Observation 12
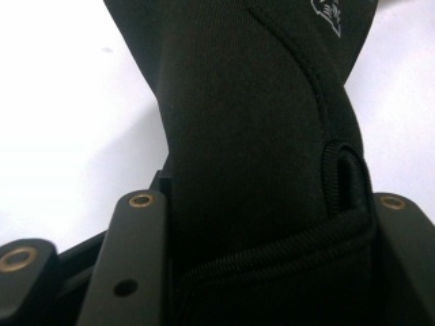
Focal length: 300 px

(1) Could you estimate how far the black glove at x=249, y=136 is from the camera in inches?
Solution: around 2.8 inches
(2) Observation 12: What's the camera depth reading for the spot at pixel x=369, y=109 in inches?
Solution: around 6.9 inches
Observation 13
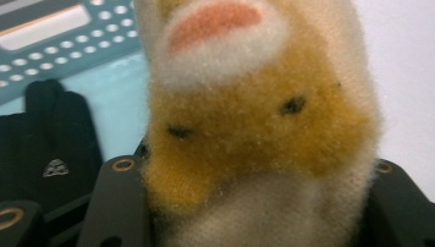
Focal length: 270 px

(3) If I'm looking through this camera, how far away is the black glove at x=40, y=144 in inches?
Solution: around 8.3 inches
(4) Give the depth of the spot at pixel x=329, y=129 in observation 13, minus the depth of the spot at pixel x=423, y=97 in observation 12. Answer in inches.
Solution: -4.5 inches
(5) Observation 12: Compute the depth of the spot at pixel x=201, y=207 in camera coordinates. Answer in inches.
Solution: around 3.0 inches
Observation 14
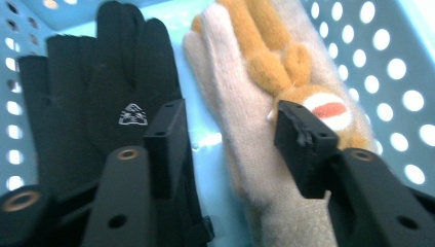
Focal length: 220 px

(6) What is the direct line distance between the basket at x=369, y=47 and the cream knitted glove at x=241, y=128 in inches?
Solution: around 2.9 inches
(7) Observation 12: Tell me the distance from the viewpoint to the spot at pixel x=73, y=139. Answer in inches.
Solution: around 7.0 inches
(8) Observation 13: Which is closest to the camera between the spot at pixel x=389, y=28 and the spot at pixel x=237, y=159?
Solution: the spot at pixel x=237, y=159
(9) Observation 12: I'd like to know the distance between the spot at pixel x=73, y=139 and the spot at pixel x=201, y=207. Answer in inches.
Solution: around 5.2 inches
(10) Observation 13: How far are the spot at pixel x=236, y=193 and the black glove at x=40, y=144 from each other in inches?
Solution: around 8.2 inches
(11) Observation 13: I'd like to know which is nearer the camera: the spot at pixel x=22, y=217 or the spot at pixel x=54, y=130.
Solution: the spot at pixel x=22, y=217
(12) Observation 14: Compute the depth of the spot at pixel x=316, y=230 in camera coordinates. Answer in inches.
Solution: around 3.9 inches
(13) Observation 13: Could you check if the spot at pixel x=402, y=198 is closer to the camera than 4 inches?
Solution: yes
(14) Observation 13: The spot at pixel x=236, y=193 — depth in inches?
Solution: around 2.5 inches
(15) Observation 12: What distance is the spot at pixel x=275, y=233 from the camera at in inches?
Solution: around 2.7 inches
